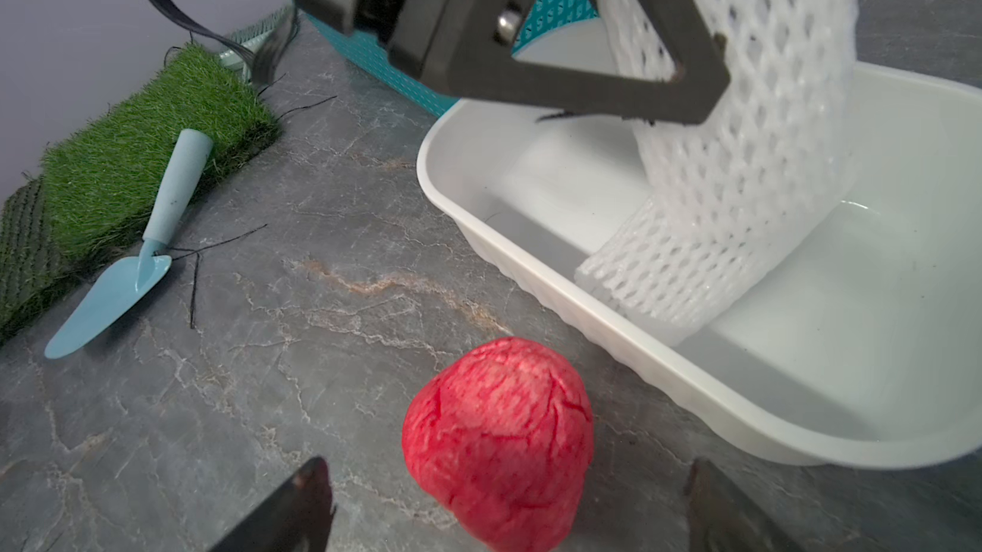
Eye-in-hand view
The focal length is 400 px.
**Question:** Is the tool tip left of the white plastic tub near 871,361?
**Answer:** Yes

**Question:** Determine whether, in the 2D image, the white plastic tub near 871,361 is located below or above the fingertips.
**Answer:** Above

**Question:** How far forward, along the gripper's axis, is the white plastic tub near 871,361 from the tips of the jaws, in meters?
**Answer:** 0.070 meters

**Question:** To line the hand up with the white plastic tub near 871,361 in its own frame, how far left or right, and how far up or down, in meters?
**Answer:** Right by 0.153 meters / down by 0.024 meters

